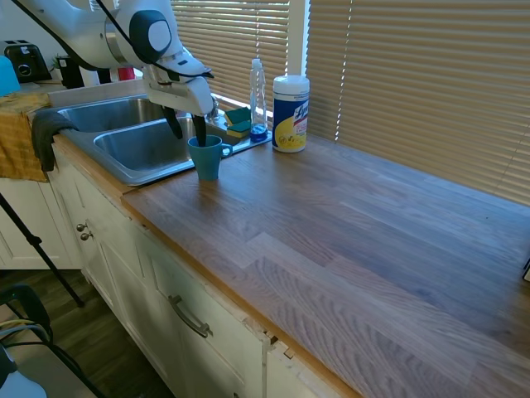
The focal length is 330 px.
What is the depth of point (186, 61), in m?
0.680
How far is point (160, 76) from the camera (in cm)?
68.1
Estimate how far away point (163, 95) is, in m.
0.758
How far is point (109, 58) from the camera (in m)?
0.580
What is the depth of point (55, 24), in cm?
52.6
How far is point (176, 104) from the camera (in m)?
0.744
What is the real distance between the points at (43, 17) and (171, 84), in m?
0.245
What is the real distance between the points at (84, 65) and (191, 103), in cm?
20.7
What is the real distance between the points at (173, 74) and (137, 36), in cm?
11.8
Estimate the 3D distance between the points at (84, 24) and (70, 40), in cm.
3.6
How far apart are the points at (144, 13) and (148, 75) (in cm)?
20.5
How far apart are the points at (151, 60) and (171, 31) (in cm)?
7.7
